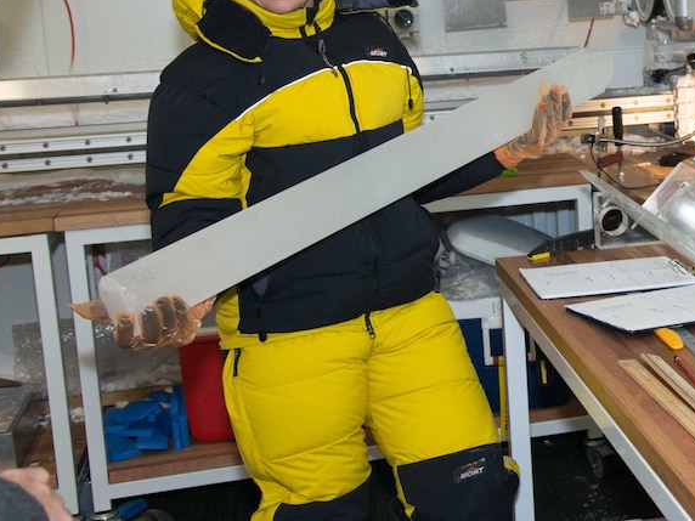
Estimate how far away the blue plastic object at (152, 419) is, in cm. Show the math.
Opposite edges: (104, 432), (187, 415)
Real size ≈ 23.8 cm
Size in the image = √((187 - 104)² + (432 - 415)²) = 85 px
Focal length ≈ 1010 px
Depth = focal length × real size / size in the image = 1010 × 23.8 / 85 = 282.8 cm
